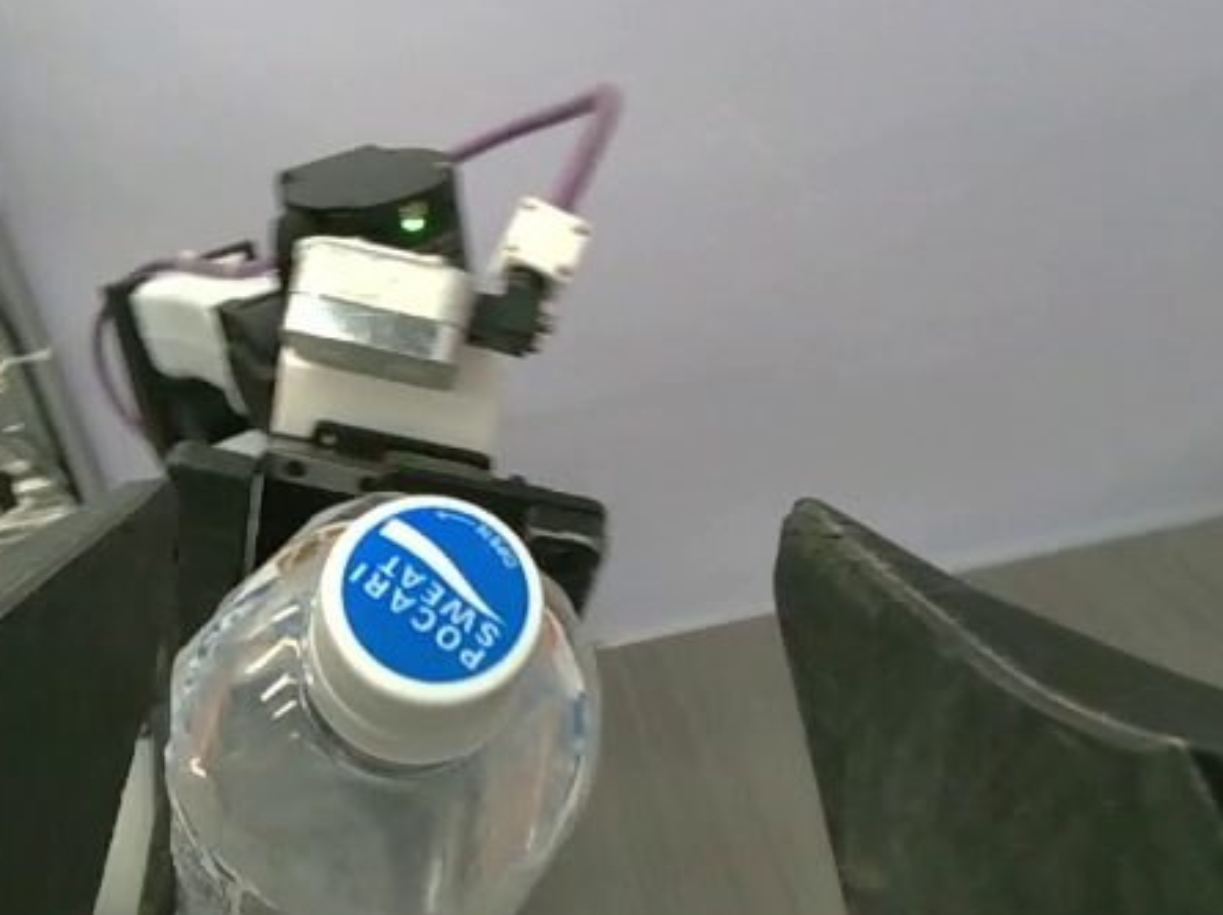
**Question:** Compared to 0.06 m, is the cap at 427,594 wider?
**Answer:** nope

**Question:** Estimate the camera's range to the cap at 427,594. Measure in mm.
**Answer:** about 139 mm

